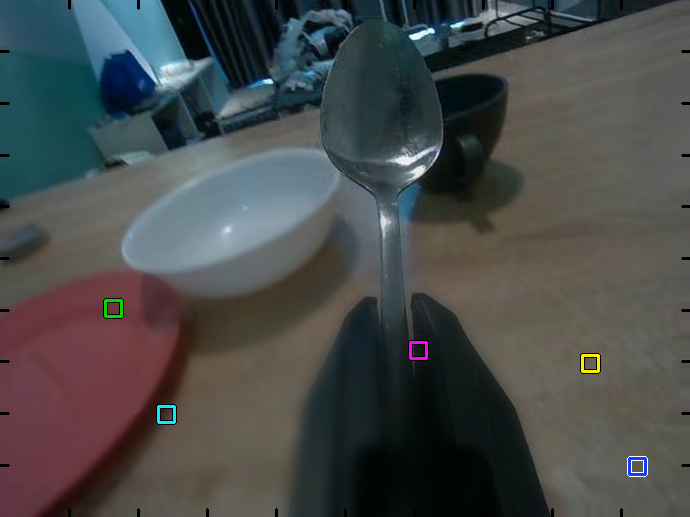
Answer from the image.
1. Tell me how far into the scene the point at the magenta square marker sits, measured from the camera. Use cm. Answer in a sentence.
It's 8.8 cm away.
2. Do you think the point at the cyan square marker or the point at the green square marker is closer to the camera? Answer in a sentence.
The closer one is the point at the cyan square marker.
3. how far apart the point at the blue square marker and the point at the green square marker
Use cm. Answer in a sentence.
It comes to 31.2 cm.
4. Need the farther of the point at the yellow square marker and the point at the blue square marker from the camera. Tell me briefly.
Farther: the point at the yellow square marker
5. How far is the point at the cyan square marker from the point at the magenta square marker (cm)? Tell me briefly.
Approximately 18.6 cm.
